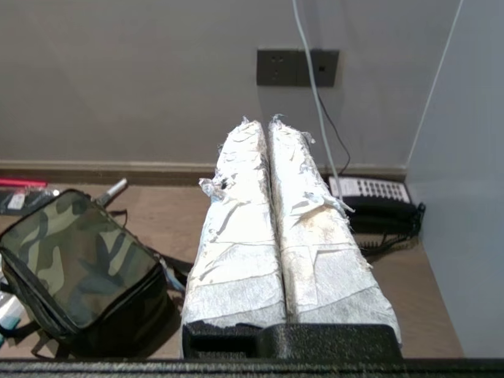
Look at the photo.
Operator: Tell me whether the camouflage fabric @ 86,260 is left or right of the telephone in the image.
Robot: left
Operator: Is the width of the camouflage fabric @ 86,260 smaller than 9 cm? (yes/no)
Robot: no
